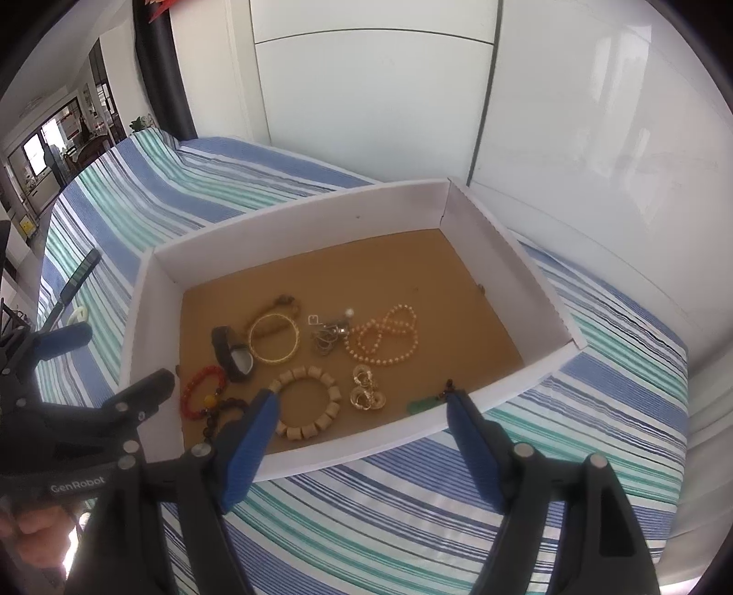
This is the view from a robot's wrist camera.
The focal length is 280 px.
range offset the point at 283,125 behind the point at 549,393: 24.8 cm
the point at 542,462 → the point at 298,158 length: 68.1 cm
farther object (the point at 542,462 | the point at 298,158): the point at 298,158
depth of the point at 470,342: 34.1 cm
